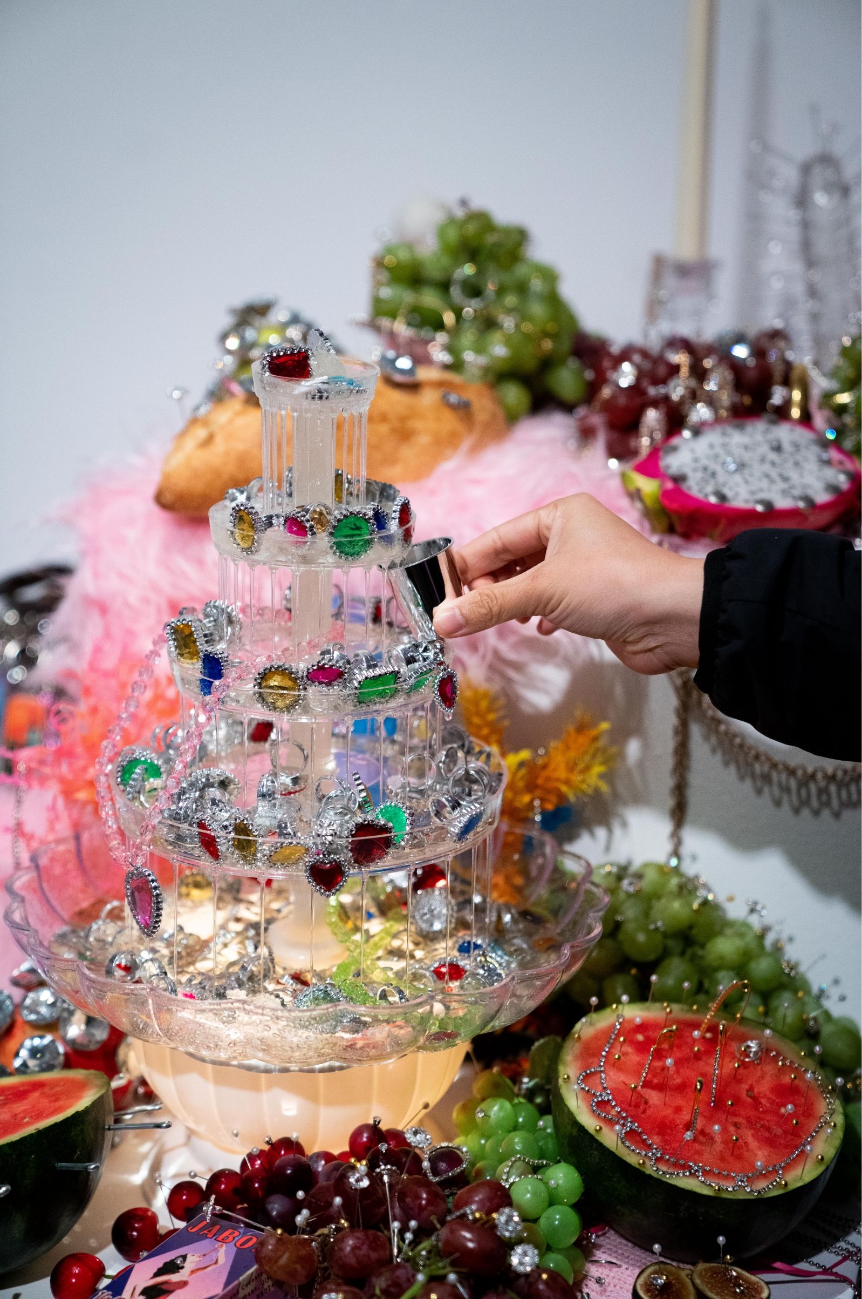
For the hanging chain at (678, 765) and the silver beaded chain at (679, 1163), whose distance to the camera is larger?

hanging chain

i need the depth for the surface at (861, 20)
Answer in centimetres. Leave out the unit.

172.5

Is the separation between the watermelon half at (725, 1147) and the camera under 200cm? True or false?

true

Find the depth of the green grape bunch at (525, 1156). Answer in centimetres. Leave out the unit.

106.1

Tell me the distance from the viewpoint to the black cuff. Answer in centimetres. Leave out the unit.

102.1

The surface at (325, 1029) is how far from the camera in centimetres? Leave out the unit.

99.8

Would the surface at (68, 904) be more than 200cm from the camera in this shot? True or false?

false

What's the depth of the surface at (186, 1081) in this frame in centimetres? Leave out the unit.

106.6

